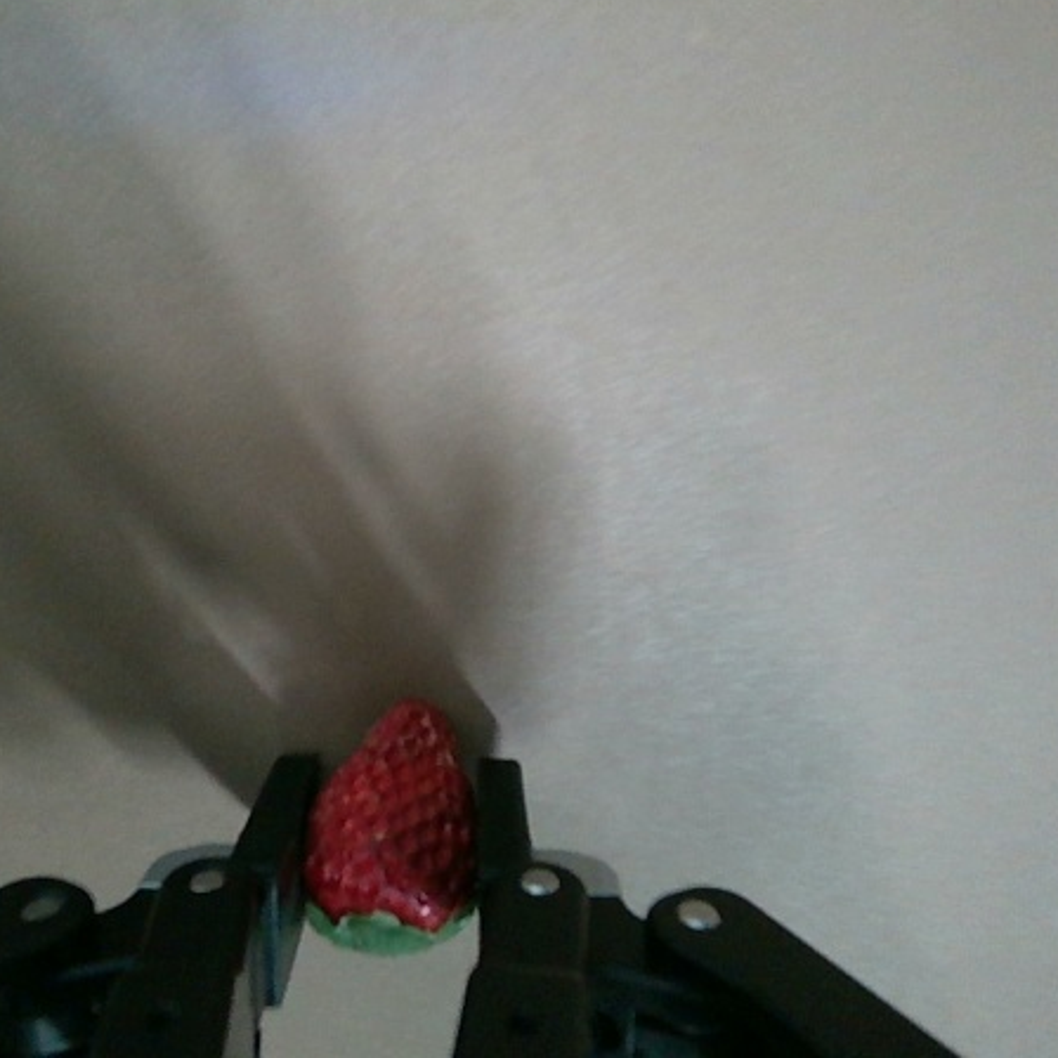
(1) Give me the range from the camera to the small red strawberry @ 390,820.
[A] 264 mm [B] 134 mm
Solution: B
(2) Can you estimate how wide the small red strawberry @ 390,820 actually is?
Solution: 25 mm
